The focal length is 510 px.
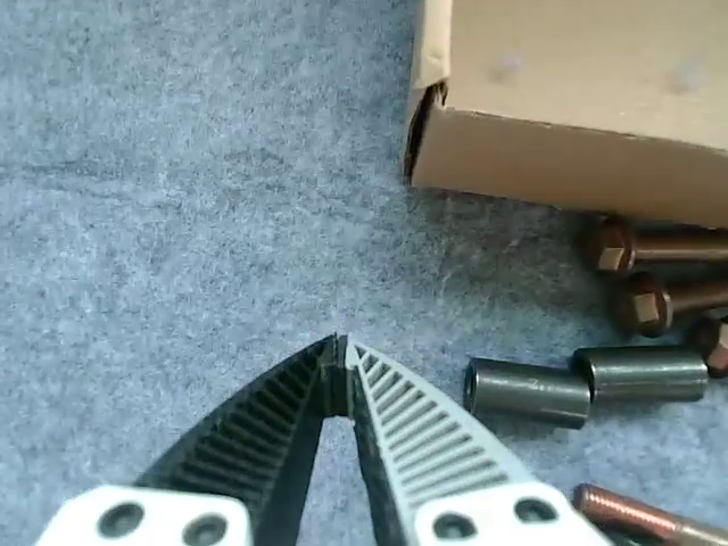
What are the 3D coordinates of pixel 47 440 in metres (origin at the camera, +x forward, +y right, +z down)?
(0.162, -0.099, 0.053)

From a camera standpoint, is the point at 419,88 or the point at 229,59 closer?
the point at 419,88

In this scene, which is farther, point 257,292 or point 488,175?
point 257,292

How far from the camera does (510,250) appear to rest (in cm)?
16.7

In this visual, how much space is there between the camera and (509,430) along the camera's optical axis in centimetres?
16.1

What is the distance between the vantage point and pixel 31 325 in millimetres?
166

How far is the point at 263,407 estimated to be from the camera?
3.95 inches

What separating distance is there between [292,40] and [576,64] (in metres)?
0.096

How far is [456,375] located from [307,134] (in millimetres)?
93

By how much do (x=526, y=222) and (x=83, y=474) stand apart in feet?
0.529

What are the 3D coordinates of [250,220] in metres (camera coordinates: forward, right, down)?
(0.169, -0.037, -0.017)

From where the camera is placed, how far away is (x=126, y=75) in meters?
0.176

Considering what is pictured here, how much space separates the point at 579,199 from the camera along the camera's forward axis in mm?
152

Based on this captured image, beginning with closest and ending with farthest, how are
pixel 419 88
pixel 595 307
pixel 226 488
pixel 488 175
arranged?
1. pixel 226 488
2. pixel 419 88
3. pixel 488 175
4. pixel 595 307

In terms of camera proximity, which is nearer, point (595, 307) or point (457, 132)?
point (457, 132)

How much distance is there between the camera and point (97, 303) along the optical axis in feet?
0.545

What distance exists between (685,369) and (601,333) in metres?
0.025

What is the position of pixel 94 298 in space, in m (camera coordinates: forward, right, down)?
(0.166, -0.086, 0.008)

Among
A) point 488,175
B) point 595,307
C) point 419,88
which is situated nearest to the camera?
point 419,88

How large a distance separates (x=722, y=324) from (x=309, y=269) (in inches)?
4.92

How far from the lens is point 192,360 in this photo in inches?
6.42

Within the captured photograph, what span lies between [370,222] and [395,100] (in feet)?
0.140

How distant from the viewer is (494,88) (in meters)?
0.172
